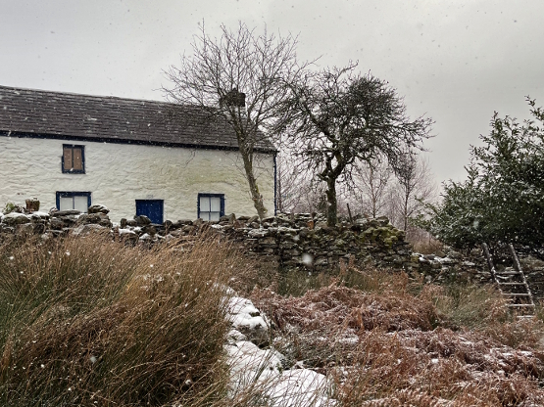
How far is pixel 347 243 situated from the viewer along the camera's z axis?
11.3 metres

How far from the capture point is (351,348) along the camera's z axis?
4.09 meters

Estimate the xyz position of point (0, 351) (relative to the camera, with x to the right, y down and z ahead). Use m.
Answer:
(-1.66, 0.91, 2.90)

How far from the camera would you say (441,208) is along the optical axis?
44.3 feet

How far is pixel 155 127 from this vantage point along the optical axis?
63.3 ft

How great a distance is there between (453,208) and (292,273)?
5786mm

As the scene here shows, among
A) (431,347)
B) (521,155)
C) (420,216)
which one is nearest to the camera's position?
(431,347)

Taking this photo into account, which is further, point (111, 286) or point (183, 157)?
point (183, 157)

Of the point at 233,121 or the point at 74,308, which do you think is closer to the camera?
the point at 74,308

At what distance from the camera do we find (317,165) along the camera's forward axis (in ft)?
57.3

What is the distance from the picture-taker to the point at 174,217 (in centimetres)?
1867

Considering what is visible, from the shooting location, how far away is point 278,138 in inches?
717

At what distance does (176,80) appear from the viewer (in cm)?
1831

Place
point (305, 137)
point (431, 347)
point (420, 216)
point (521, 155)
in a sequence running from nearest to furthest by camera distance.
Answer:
point (431, 347) → point (521, 155) → point (420, 216) → point (305, 137)

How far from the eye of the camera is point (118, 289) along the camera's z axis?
413 cm

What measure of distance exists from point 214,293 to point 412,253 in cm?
848

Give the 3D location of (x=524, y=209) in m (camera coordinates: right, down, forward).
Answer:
(6.17, 0.16, 11.16)

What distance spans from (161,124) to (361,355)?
17.4 m

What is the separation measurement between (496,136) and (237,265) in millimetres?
8104

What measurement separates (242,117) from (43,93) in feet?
26.4

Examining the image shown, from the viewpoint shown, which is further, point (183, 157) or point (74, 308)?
point (183, 157)

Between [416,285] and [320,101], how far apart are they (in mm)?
9147

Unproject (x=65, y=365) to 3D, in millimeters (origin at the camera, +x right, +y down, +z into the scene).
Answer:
(-1272, 1000, 2906)
